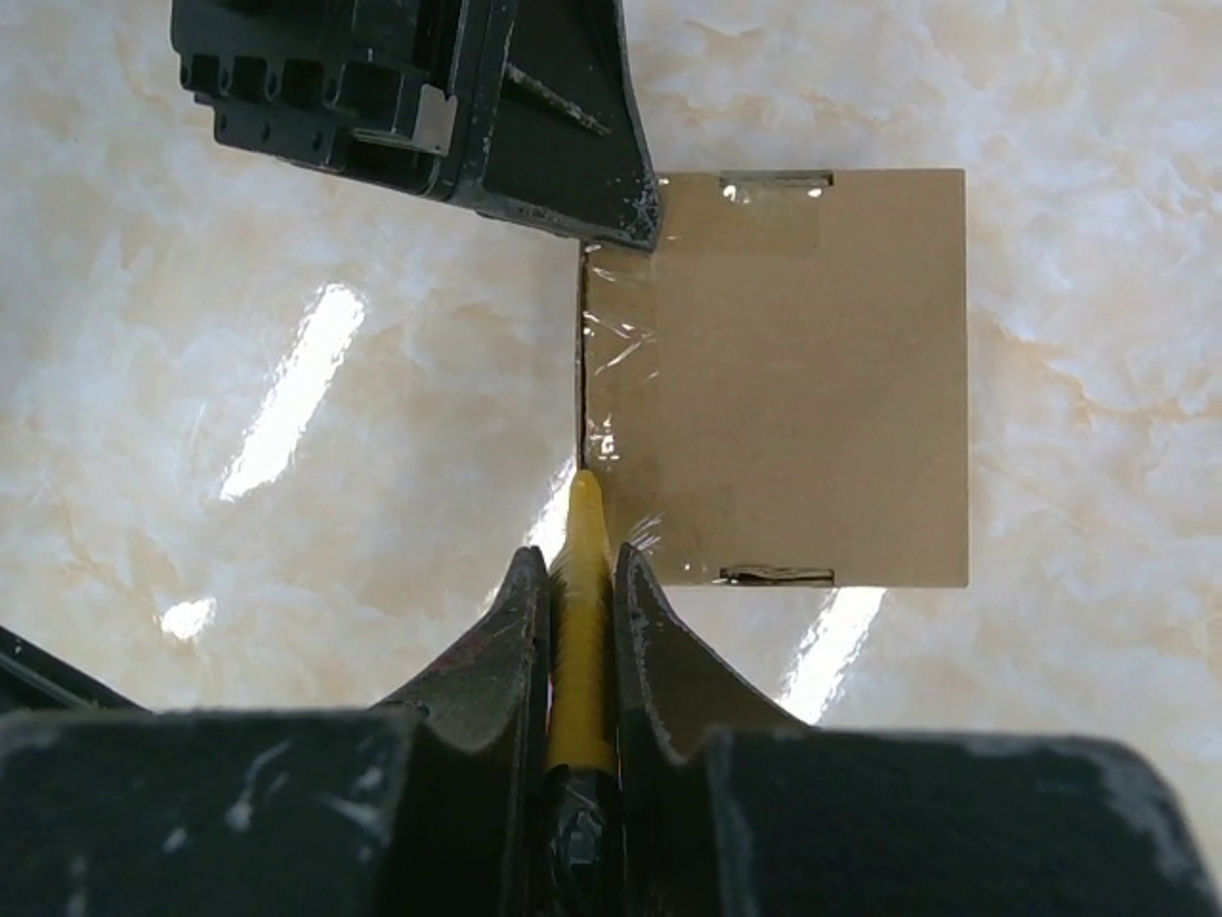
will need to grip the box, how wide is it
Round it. 10cm
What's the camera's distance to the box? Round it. 20cm
